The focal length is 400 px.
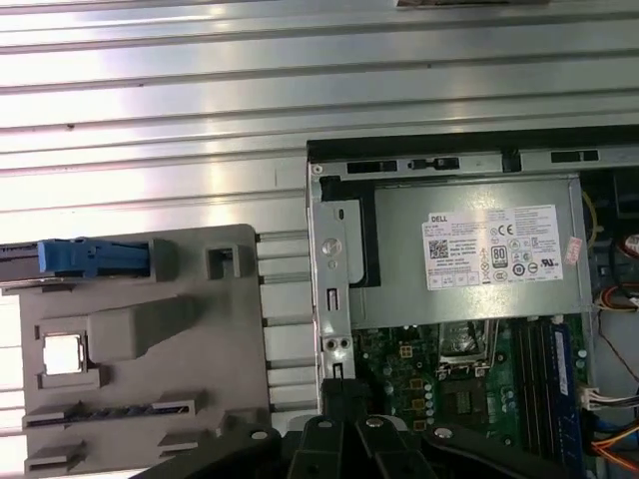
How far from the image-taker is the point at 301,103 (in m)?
0.385

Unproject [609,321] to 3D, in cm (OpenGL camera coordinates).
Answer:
(27.5, -7.3, -36.9)

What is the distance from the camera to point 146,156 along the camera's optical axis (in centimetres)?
37.8

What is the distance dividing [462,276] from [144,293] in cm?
28.0

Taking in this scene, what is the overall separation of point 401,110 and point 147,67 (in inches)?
9.93

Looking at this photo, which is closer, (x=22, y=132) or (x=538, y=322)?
(x=538, y=322)

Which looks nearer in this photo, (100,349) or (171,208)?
(100,349)

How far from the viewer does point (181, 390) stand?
0.358m

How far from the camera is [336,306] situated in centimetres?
20.3

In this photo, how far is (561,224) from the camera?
22.1 centimetres

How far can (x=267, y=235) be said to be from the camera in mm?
376

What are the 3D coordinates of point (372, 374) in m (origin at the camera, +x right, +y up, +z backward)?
(0.049, -0.116, -0.350)

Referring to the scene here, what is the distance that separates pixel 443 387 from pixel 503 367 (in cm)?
5.9

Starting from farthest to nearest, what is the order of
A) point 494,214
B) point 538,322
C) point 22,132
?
1. point 22,132
2. point 538,322
3. point 494,214

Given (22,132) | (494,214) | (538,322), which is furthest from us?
(22,132)

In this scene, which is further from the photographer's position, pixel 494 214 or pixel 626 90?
pixel 626 90

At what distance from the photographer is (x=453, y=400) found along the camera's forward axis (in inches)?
13.83

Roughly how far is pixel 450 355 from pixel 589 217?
16.3 centimetres

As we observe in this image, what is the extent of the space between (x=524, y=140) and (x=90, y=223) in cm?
36.5

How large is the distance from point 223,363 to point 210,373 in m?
0.015

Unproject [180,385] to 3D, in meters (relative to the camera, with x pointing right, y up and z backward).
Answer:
(-0.125, -0.129, -0.359)

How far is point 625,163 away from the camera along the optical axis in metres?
0.215

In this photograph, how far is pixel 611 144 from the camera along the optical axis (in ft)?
0.705
